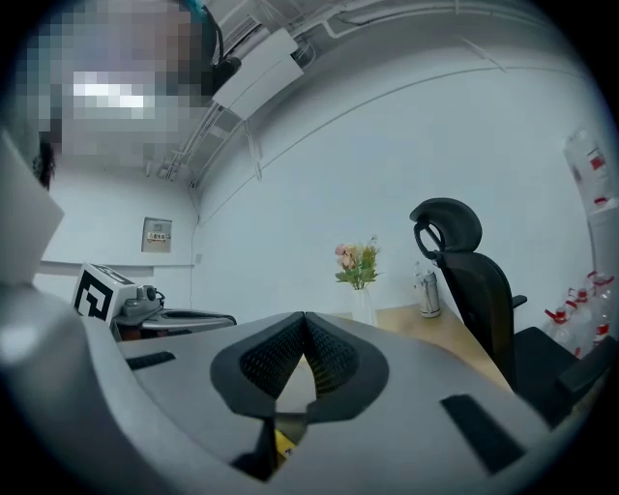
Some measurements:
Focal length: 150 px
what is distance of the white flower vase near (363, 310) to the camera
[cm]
Around 37.9 cm.
